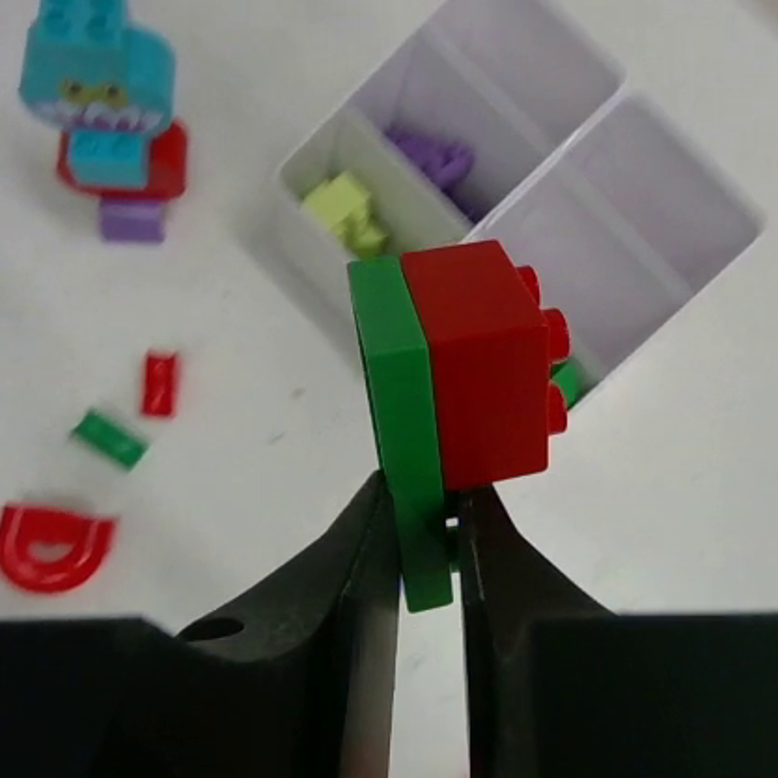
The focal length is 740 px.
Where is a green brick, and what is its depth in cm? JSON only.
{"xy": [394, 349], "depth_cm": 11.3}
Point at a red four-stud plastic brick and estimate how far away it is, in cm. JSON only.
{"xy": [495, 344], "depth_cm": 11.6}
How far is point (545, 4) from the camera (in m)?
0.36
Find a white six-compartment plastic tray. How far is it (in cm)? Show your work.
Position in the image: (627, 236)
Edge pixels: (369, 79), (636, 350)
Apparent size = sqrt((636 - 369)^2 + (350 - 79)^2) = 380 px
Actual size: about 19.6 cm
Depth = focal length * actual size / apparent size = 740 * 19.6 / 380 = 38.2 cm
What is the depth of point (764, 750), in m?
0.03
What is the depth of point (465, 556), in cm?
9.8
